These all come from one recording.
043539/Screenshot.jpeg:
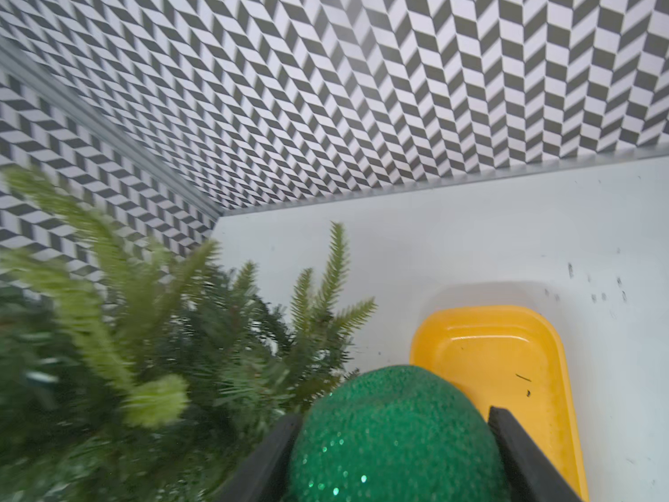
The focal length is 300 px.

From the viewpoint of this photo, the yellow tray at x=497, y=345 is 357 mm away.
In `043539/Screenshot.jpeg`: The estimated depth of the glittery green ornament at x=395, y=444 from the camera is 64 mm.
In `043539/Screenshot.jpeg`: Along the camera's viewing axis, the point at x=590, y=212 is 379 mm out.
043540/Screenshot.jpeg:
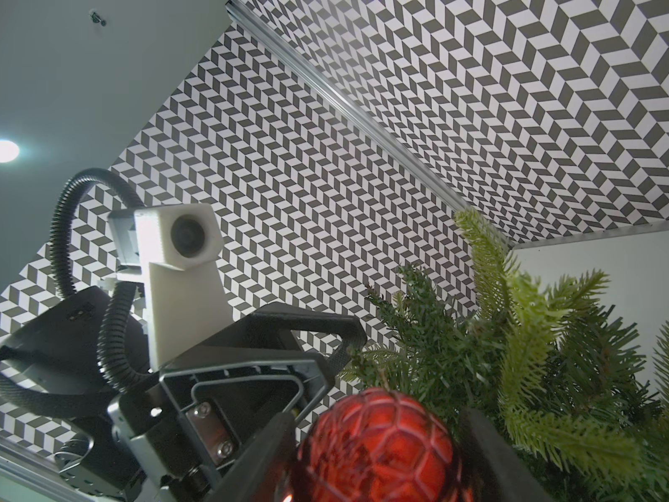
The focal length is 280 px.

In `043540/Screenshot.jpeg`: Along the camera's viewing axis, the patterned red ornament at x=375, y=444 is 67 mm out.
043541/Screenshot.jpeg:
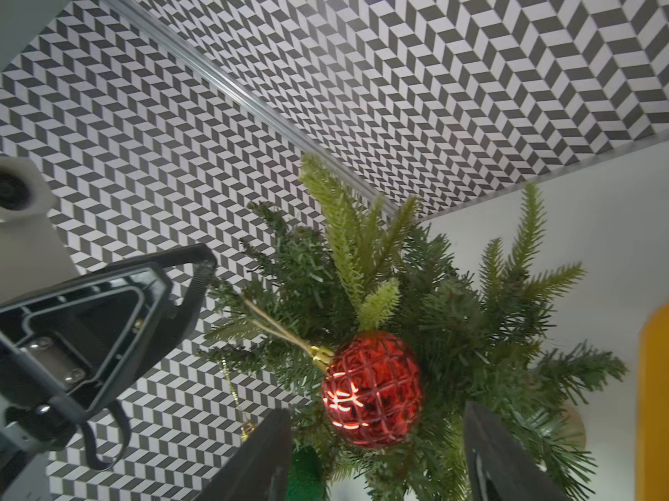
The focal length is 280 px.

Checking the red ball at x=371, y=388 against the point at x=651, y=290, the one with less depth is the red ball at x=371, y=388.
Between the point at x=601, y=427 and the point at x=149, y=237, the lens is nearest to the point at x=601, y=427.
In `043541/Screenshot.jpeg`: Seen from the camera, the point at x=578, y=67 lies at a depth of 344 mm.
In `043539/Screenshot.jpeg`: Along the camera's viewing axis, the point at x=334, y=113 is 471 mm out.
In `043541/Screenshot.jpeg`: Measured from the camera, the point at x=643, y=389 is 218 mm away.
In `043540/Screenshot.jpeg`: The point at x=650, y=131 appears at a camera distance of 343 mm.
